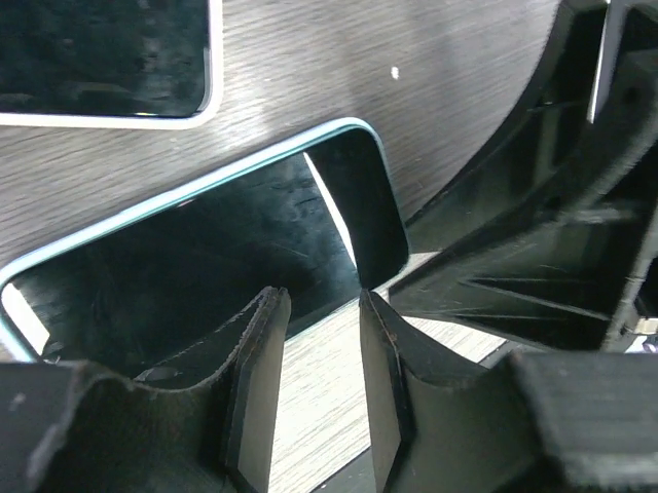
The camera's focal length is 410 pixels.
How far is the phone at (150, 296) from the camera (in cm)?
15.4
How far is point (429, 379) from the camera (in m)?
0.064
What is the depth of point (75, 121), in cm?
11.9
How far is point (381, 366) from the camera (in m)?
0.089
